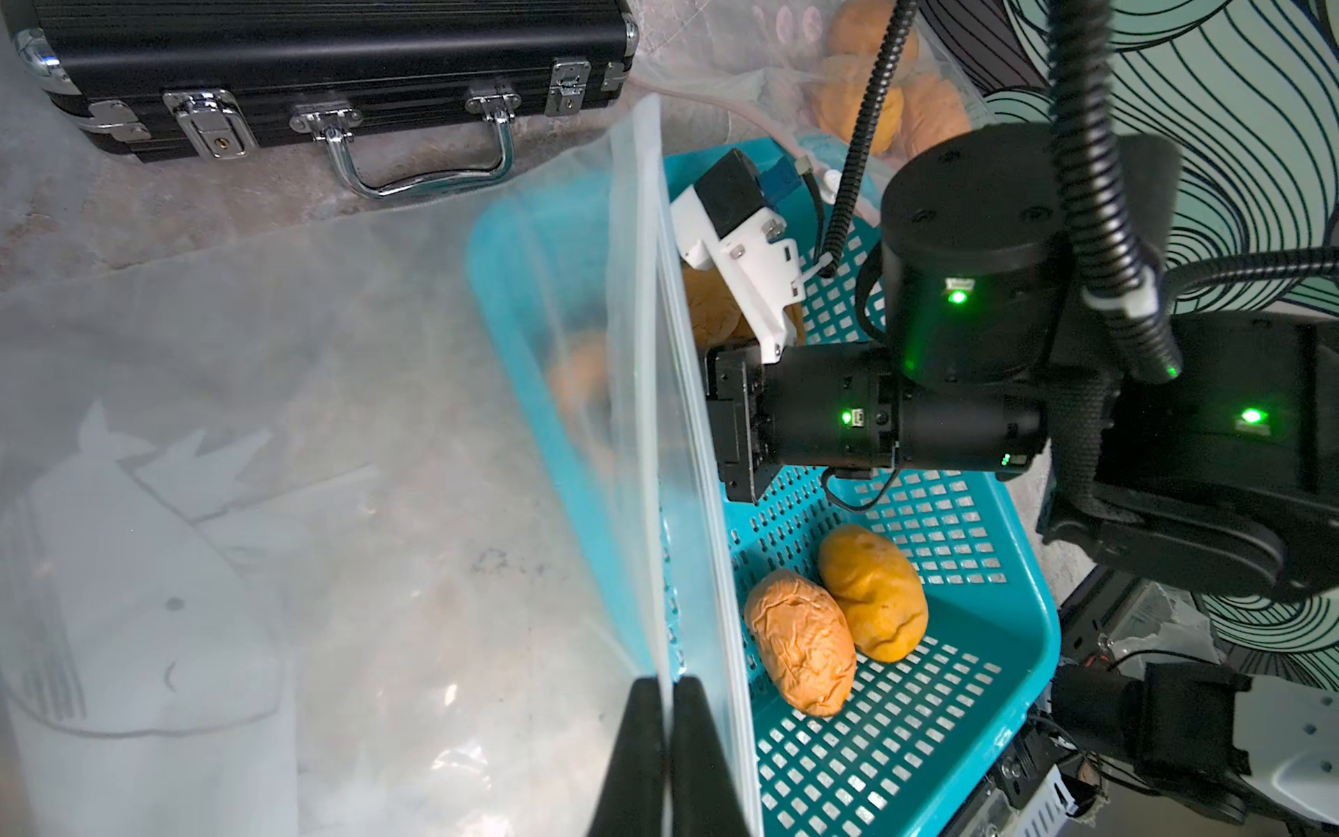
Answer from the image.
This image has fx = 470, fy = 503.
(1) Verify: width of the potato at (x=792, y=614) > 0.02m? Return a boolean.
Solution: True
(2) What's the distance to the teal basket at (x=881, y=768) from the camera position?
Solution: 0.266m
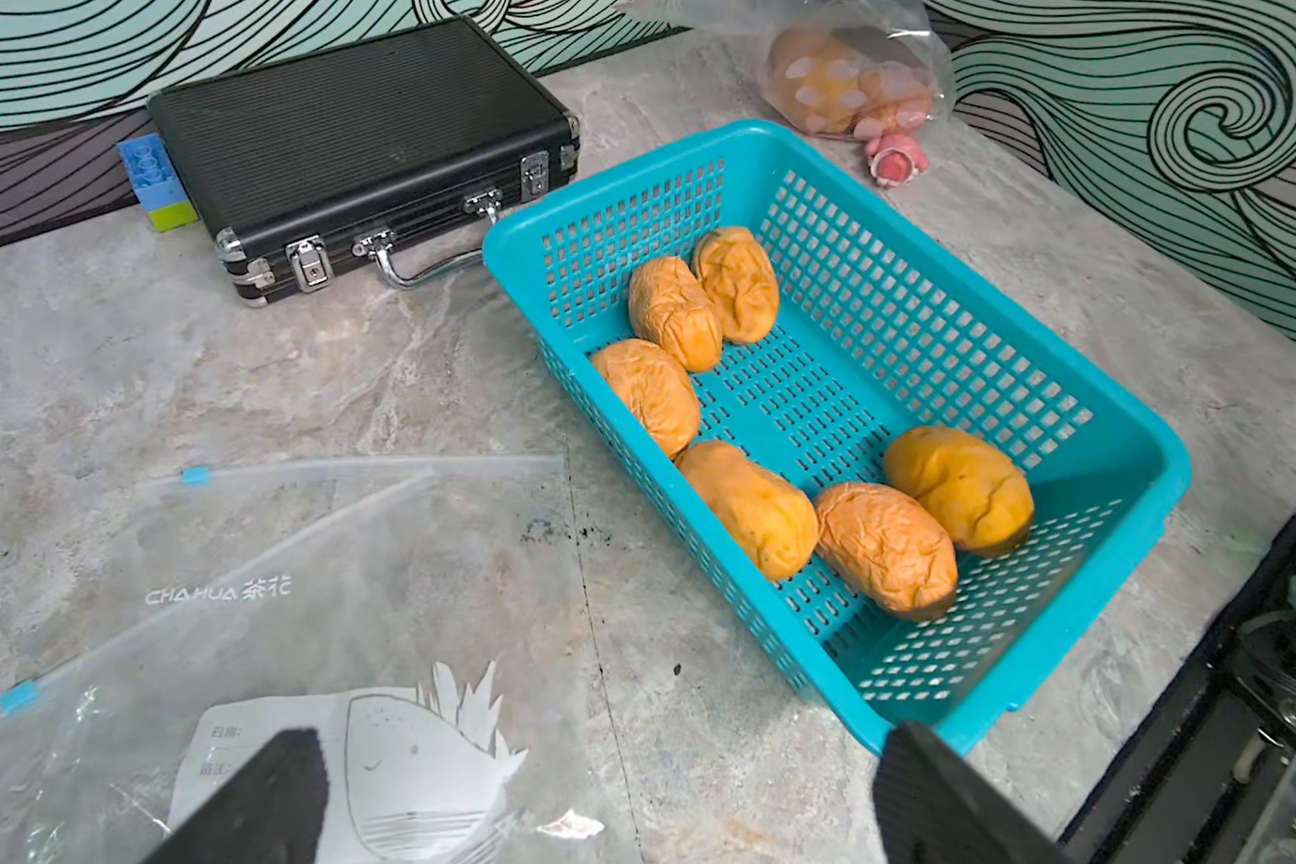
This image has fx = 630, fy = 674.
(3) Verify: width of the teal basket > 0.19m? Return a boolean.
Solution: True
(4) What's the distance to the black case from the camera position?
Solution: 0.491m
